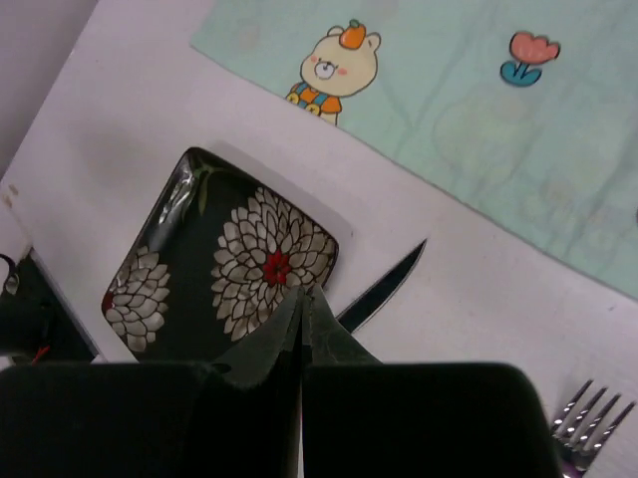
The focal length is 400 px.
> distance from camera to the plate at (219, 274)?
about 34.3cm
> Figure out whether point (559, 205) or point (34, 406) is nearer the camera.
point (34, 406)
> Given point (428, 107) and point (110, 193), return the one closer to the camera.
point (428, 107)
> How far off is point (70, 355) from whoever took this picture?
about 41.9cm
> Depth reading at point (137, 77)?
about 46.7cm
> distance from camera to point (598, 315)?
about 22.2cm
